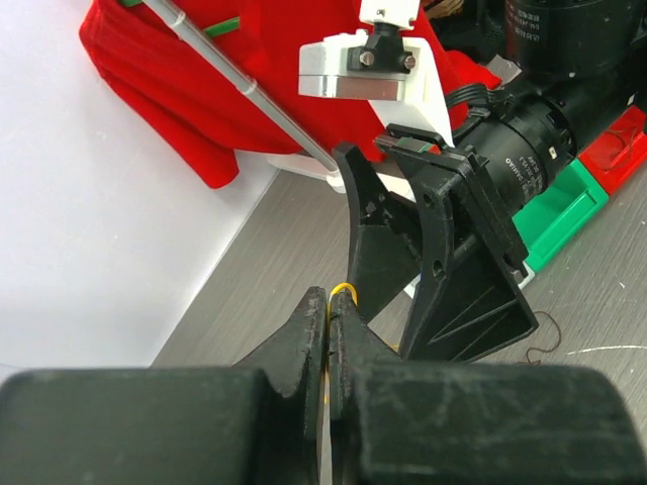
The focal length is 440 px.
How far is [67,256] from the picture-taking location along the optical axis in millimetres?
660

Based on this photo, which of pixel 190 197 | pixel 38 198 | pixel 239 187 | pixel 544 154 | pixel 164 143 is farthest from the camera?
pixel 239 187

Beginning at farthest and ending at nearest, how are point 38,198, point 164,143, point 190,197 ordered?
point 190,197, point 164,143, point 38,198

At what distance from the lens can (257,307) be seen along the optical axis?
73.9 centimetres

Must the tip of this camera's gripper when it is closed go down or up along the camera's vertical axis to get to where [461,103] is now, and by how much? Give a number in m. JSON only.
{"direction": "up", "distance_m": 0.096}

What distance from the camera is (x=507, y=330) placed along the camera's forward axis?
0.216m

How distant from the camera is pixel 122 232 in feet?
2.308

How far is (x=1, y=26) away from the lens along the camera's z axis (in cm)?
51.8

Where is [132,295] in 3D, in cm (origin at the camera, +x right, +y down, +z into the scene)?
(-32.8, 9.1, 75.6)

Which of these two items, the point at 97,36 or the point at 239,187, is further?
the point at 239,187

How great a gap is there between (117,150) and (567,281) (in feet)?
2.096

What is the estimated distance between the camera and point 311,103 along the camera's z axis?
56.8cm

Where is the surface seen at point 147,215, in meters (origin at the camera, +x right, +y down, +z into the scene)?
(-0.288, -0.044, 0.719)

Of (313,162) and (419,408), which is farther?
(313,162)

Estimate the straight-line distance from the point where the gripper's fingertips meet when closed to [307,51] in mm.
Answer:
116

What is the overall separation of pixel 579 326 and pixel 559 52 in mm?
391

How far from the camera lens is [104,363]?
30.21 inches

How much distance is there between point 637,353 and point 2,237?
787mm

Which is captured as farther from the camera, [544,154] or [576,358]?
[576,358]

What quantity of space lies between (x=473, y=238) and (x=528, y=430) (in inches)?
6.63

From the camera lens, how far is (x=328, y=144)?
66.3 cm

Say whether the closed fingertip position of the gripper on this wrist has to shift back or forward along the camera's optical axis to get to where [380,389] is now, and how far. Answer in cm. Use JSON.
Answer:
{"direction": "back", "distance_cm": 11.5}

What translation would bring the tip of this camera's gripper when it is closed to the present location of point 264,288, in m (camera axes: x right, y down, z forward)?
(-0.101, 0.060, 0.598)

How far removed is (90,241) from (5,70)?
0.253 metres

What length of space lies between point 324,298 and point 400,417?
0.337 feet

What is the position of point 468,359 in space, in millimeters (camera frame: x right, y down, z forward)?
(74, 60, 222)

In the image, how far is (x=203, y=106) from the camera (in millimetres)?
630
